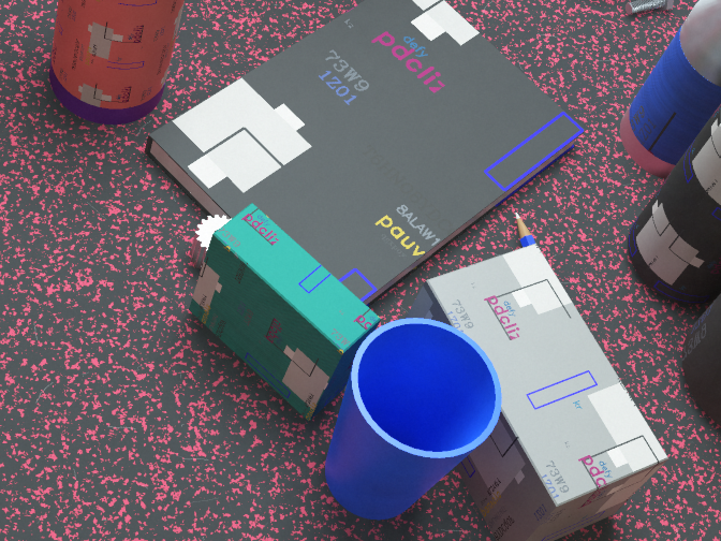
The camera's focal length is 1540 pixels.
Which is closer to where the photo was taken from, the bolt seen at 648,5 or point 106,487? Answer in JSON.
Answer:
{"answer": "point 106,487"}
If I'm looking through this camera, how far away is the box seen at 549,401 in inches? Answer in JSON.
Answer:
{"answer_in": 29.8}
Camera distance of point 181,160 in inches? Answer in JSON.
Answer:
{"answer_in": 33.3}
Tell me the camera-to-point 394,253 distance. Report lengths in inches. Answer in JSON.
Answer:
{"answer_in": 33.4}
